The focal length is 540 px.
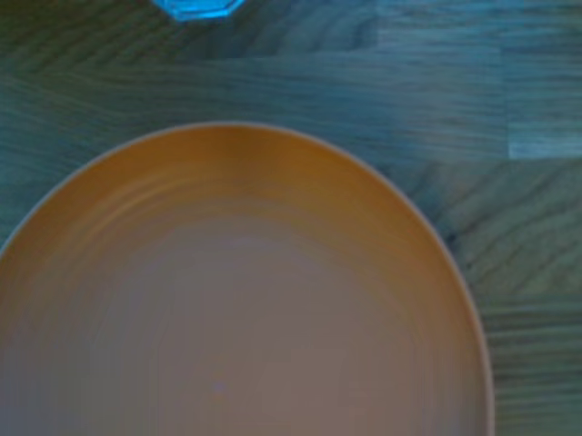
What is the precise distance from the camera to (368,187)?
0.214m

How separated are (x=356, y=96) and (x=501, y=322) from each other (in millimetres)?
110

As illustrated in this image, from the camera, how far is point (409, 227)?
209 millimetres

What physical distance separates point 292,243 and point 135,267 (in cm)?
6.8

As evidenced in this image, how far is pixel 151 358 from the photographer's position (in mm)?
225

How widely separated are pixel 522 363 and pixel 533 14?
14.5 cm

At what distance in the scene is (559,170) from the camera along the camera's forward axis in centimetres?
22.1

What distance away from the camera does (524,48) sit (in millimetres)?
231

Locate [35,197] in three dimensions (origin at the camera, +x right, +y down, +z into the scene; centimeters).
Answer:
(-11.9, -1.1, 24.9)

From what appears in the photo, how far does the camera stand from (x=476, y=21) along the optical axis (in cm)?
23.6

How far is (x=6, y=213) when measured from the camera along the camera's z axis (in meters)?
0.250

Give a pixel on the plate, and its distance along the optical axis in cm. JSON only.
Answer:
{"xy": [236, 290], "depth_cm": 22.5}

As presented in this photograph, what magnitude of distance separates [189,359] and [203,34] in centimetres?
14.5

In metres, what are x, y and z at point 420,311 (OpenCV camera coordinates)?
(0.047, 0.035, 0.209)

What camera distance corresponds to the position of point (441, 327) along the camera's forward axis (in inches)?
8.08
